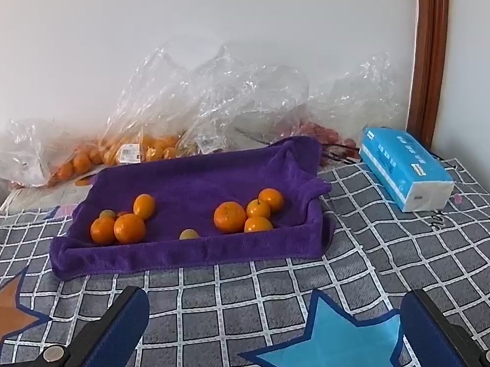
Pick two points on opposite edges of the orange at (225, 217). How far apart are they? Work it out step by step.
Physical span ≈ 4.2 cm
Edges: (213, 217), (246, 217)
Span in pixels = 246 - 213 = 33 px
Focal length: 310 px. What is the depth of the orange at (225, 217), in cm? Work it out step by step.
Depth = focal length * physical span / span in pixels = 310 * 4.2 / 33 = 39.5 cm
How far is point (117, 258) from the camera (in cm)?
33.0
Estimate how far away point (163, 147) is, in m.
0.55
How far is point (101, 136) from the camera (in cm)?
55.0
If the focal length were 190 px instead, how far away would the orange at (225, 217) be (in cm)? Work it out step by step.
Depth = focal length * physical span / span in pixels = 190 * 4.2 / 33 = 24.2 cm
